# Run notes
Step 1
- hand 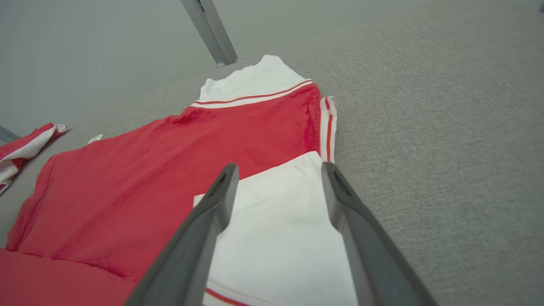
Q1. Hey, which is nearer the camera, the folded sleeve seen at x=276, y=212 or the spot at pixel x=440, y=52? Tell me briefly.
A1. That's the folded sleeve seen at x=276, y=212.

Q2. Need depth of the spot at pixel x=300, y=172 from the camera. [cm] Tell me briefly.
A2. 17.8cm, roughly.

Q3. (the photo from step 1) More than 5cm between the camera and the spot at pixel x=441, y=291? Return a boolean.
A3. True

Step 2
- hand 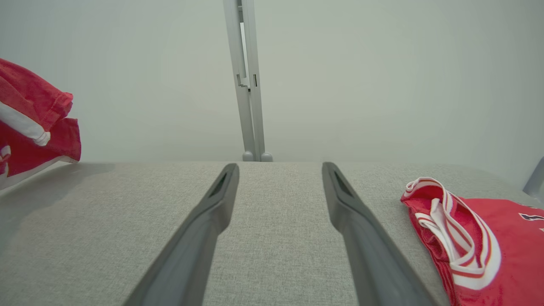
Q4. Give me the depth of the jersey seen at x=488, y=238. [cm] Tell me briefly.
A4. Looks like 20.6cm.

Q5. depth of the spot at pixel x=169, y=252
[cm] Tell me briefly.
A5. It's roughly 6.2cm from the lens.

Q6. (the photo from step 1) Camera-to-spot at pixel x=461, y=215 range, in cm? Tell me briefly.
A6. It's 13.9cm away.

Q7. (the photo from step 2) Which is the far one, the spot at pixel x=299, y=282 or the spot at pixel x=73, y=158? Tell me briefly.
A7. The farther one is the spot at pixel x=73, y=158.

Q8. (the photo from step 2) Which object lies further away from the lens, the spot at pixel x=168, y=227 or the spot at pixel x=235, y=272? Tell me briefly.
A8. The more distant is the spot at pixel x=168, y=227.

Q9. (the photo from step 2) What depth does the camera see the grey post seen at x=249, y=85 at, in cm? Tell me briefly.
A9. Close to 64.6cm.

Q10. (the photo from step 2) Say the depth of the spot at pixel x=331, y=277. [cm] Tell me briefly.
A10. 20.7cm, roughly.

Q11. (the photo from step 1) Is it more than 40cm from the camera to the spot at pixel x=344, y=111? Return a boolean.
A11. False

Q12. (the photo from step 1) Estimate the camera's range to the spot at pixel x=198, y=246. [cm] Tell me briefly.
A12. Roughly 6.7cm.

